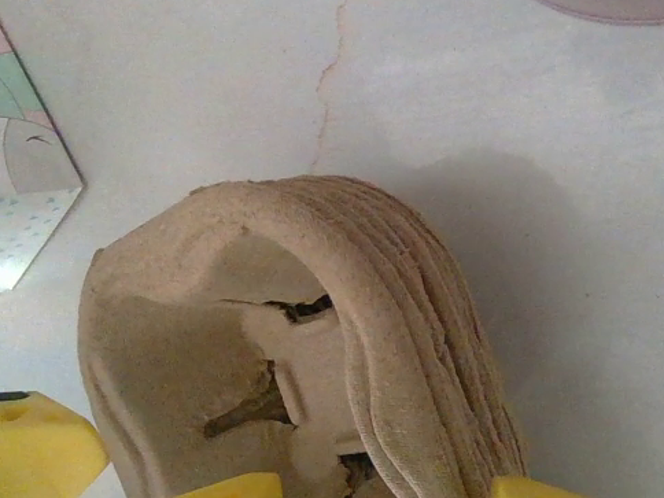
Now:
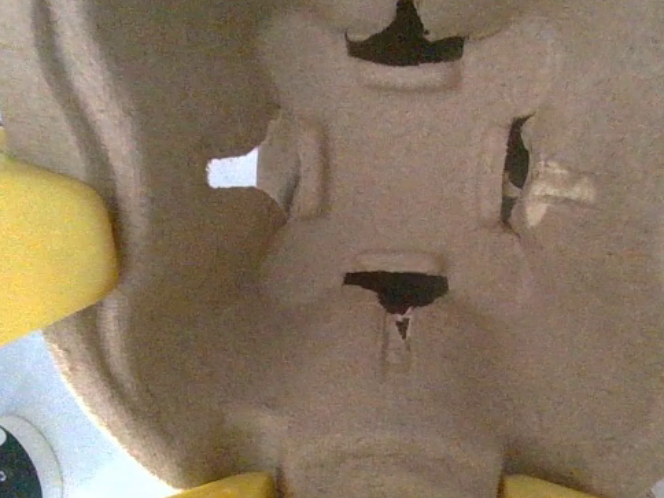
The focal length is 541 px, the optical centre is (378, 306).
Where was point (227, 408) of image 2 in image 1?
out of view
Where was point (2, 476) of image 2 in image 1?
out of view
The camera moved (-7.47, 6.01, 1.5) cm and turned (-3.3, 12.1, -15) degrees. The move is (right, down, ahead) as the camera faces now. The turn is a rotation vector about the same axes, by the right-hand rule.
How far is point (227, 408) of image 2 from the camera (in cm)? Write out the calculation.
Same point in image 1: out of view, so can't triangulate
Depth ≈ 8.6 cm
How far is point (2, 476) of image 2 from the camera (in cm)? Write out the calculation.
Same point in image 1: out of view, so can't triangulate
Depth ≈ 25.7 cm
